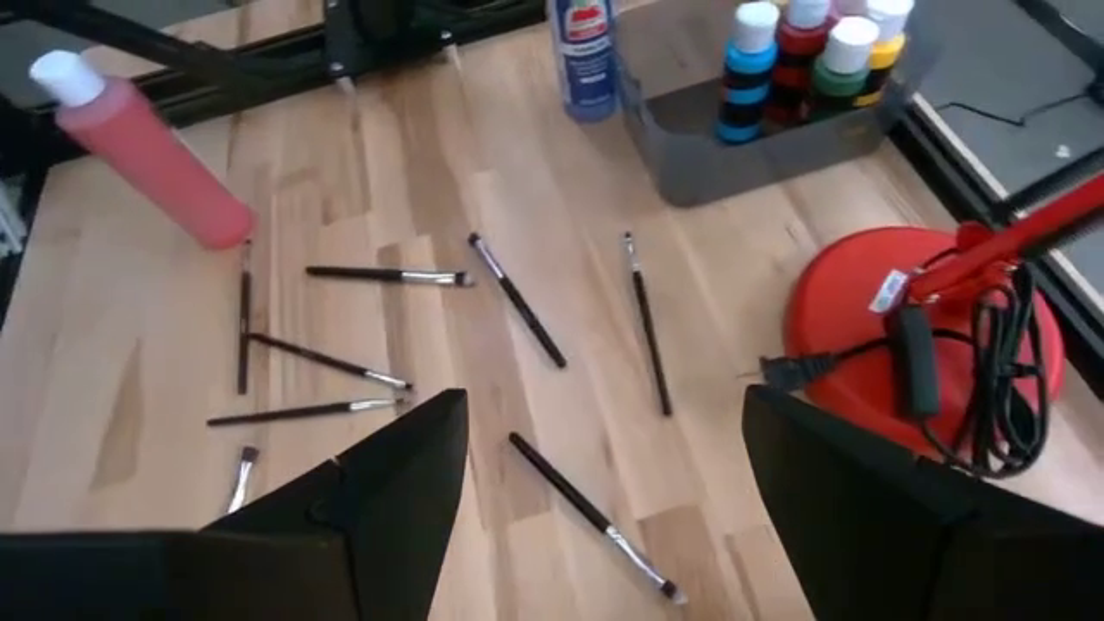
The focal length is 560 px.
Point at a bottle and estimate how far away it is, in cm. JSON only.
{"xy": [106, 118], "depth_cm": 35.1}
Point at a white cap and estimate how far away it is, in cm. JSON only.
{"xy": [62, 71], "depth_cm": 33.7}
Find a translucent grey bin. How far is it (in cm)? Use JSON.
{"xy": [673, 31], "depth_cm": 49.5}
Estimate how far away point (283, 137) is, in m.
0.526
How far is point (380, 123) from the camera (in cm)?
51.6
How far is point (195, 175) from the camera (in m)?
0.415
